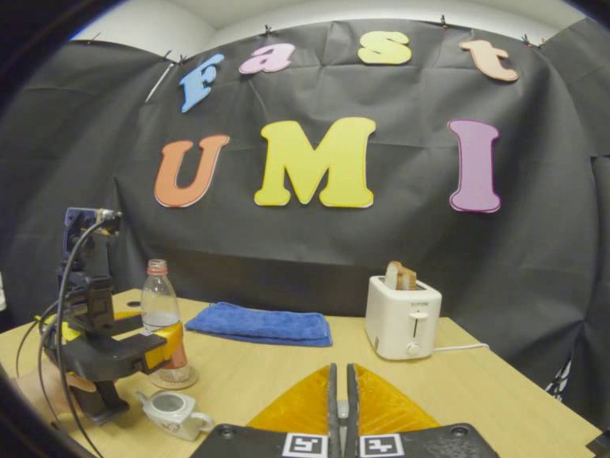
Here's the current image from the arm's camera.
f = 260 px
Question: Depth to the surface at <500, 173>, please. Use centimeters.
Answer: It's roughly 55.4 cm from the lens.

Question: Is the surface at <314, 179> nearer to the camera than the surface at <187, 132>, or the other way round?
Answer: I'd say the surface at <314, 179>.

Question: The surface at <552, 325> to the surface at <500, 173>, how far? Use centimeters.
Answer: It comes to 51.1 cm.

